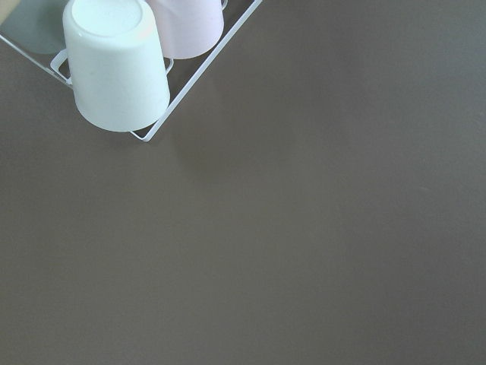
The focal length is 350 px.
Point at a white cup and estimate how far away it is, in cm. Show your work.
Location: (120, 87)
Edge pixels: (70, 70), (162, 55)
Size in pixels = √((162 - 70)² + (70 - 55)²) = 93 px
Actual size ≈ 6.3 cm
Distance from the camera = focal length · actual size / size in pixels = 350 · 6.3 / 93 = 23.7 cm
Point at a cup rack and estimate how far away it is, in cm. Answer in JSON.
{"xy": [184, 72], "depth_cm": 38.3}
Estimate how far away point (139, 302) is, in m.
0.364
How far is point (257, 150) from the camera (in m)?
0.377
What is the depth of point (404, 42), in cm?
38.4
